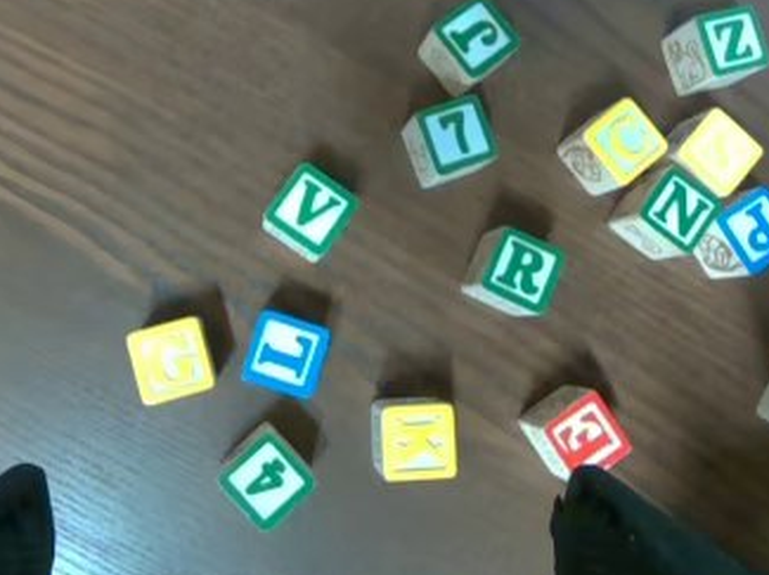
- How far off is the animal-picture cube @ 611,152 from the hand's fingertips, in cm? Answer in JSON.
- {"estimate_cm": 28.9}
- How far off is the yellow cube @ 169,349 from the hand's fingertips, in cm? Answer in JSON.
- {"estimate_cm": 22.7}
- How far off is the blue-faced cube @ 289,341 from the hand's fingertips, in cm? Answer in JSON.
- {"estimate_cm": 22.4}
